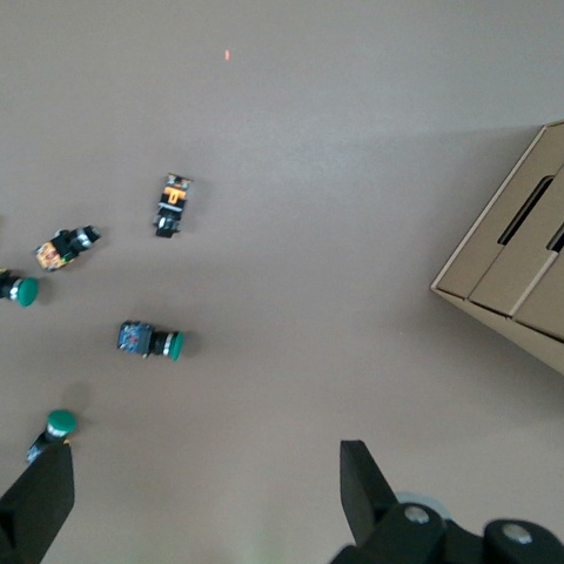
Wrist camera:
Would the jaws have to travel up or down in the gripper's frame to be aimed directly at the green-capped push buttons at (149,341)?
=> Down.
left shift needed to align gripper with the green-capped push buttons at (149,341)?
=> Yes
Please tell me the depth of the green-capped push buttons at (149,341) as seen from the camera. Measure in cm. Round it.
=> 57 centimeters.
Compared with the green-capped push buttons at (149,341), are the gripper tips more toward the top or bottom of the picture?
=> Bottom.
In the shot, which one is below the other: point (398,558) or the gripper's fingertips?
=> Point (398,558).
